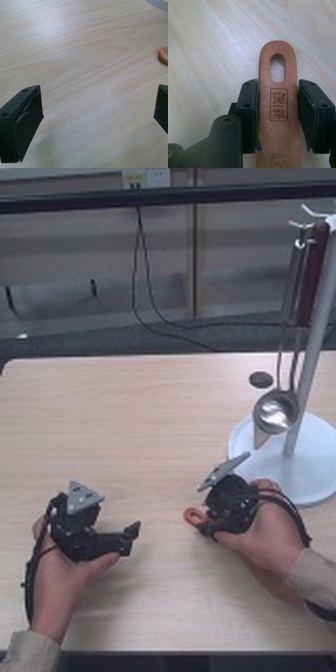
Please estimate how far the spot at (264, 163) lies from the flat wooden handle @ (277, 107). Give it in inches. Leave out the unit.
1.1

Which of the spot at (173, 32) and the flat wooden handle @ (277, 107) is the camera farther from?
spot at (173, 32)

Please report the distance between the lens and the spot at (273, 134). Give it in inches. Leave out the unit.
3.4

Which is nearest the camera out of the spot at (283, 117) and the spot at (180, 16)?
spot at (283, 117)

